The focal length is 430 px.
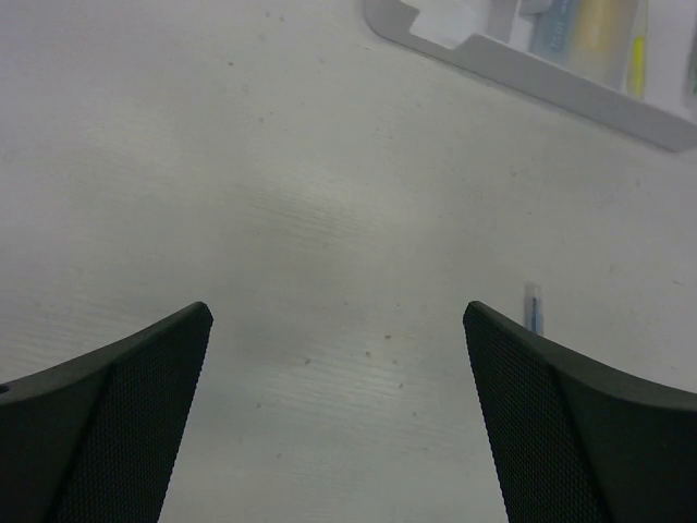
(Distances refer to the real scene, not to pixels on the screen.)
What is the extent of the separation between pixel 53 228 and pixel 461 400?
0.813 feet

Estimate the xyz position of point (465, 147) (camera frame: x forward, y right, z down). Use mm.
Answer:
(264, 68, -73)

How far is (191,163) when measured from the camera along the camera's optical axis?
224 millimetres

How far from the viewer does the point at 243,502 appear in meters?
0.24

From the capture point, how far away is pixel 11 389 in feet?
0.27

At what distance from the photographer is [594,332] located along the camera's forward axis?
29.2cm

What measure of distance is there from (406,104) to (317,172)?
0.227ft

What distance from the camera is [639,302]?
0.30 meters

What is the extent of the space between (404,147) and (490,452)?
0.662 ft

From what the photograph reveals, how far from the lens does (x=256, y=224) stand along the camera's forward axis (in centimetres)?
23.4

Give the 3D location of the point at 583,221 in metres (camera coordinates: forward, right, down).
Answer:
(0.287, 0.155, -0.030)

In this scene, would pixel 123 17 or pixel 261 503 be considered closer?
pixel 123 17

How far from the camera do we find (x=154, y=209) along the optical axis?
0.22m

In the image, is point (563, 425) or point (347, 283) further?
point (347, 283)

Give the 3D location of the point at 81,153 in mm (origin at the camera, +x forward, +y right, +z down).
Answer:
(211, -138, -56)

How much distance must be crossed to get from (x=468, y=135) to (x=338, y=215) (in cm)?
9.8

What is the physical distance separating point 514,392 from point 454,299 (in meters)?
0.16

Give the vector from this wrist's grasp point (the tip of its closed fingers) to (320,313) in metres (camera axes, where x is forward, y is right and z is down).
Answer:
(0.096, -0.012, 0.003)

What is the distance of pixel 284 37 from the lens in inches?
9.24

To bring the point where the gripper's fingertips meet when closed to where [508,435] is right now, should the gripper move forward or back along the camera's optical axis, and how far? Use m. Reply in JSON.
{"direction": "back", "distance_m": 0.039}

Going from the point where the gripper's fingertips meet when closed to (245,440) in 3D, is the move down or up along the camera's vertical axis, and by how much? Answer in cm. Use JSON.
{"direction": "down", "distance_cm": 7.3}

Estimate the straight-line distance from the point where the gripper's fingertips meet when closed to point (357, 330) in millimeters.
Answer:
103

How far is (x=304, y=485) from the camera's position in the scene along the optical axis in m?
0.24

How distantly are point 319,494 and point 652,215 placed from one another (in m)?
0.29

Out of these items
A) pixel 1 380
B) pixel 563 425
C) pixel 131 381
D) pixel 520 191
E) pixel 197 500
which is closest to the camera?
pixel 563 425

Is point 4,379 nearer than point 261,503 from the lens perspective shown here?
Yes

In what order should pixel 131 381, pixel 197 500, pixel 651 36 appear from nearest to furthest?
pixel 131 381
pixel 197 500
pixel 651 36
